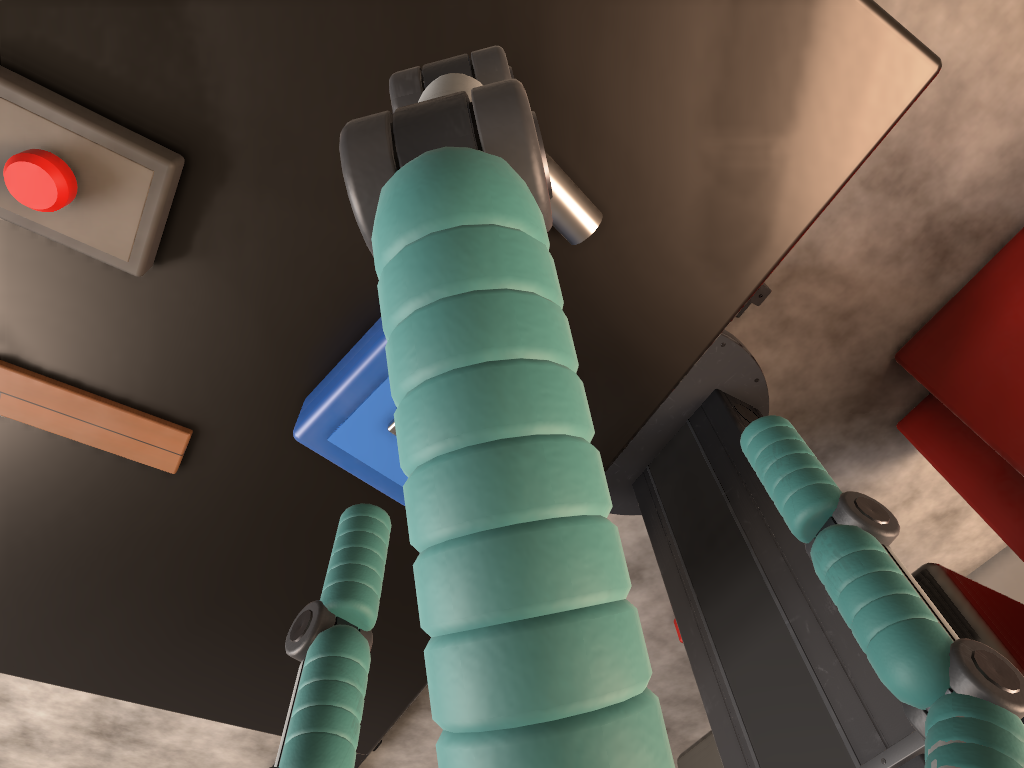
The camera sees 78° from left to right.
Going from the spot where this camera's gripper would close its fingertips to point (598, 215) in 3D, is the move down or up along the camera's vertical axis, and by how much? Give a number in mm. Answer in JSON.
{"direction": "up", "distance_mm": 115}

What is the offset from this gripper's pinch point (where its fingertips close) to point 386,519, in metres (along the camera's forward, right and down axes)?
(0.019, -0.045, 0.042)

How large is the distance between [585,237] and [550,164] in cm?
5.4

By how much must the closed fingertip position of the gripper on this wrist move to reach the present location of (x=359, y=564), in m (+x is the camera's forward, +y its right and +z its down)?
(0.000, -0.049, 0.051)

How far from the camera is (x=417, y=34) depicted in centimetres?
39.1

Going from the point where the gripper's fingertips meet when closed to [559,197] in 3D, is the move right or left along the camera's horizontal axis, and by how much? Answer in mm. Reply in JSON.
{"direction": "right", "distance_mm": 25}

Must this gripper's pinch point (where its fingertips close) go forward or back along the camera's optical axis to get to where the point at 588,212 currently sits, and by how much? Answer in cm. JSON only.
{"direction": "forward", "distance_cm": 25.5}

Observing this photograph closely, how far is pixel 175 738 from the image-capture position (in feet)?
6.73

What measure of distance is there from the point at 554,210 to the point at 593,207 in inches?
1.15

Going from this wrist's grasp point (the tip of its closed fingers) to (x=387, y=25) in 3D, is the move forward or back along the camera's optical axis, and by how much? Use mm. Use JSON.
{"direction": "forward", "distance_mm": 212}

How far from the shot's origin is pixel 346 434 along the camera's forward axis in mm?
480

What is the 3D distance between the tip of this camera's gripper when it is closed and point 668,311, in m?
0.35

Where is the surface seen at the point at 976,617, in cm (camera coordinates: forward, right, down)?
(90.0, 65.7, 33.0)

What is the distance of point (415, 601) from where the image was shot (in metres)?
0.68

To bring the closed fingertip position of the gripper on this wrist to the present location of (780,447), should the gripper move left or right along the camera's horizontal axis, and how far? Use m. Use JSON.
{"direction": "right", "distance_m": 0.067}

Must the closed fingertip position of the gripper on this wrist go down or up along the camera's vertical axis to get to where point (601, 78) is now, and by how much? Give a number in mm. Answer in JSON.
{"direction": "up", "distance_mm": 196}

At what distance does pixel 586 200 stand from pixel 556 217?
0.94 inches

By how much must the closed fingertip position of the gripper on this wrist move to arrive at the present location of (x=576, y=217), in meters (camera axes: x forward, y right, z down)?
(0.253, 0.037, -0.112)

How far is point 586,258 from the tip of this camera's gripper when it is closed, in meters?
0.32

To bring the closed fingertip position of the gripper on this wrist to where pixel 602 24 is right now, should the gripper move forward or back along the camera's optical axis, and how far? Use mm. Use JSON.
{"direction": "forward", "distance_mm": 218}
